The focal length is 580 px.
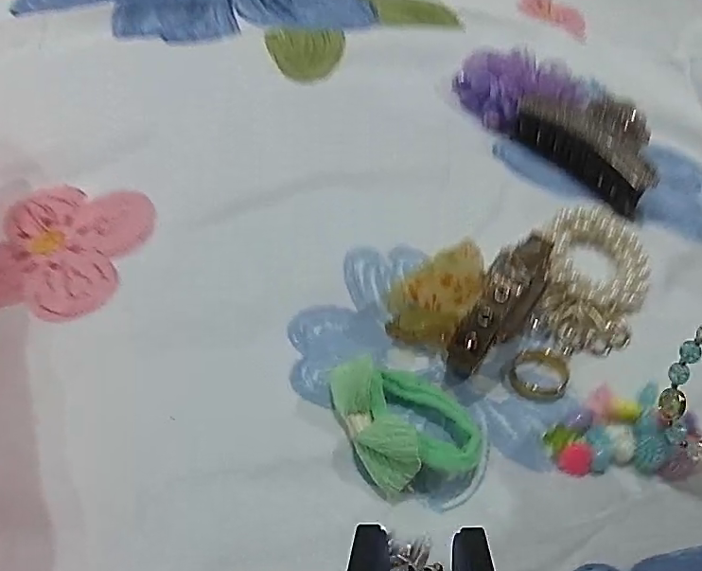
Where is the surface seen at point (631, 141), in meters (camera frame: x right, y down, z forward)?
(0.156, -0.088, 0.300)

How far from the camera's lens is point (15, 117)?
10.42 inches

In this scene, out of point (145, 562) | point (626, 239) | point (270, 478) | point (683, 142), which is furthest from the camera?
point (683, 142)

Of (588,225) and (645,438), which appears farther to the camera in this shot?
(588,225)

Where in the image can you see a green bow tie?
[406,427]

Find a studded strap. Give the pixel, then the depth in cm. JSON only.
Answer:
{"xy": [502, 313], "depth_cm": 18.3}

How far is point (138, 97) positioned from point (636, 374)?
0.277 metres

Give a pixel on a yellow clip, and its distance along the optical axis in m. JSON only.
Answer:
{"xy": [434, 294], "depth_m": 0.206}

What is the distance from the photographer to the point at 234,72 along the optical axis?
31.0cm

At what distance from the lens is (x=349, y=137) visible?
290 mm

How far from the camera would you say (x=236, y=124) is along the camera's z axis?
28.1 centimetres

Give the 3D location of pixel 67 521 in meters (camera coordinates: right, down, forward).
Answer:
(-0.086, 0.065, 0.148)

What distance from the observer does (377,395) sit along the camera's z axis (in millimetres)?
180

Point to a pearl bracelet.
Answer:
[602, 265]

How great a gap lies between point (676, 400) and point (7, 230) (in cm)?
28.5

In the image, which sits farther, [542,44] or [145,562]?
[542,44]

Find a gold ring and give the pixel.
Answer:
[536,376]

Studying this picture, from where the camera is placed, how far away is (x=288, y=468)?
17.1 centimetres

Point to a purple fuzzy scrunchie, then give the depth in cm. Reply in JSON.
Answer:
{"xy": [505, 81], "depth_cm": 33.0}

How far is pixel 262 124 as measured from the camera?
28.5 centimetres

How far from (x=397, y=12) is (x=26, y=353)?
1.157 ft

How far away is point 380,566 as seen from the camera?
10.3 centimetres

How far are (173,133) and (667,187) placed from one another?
0.284 meters
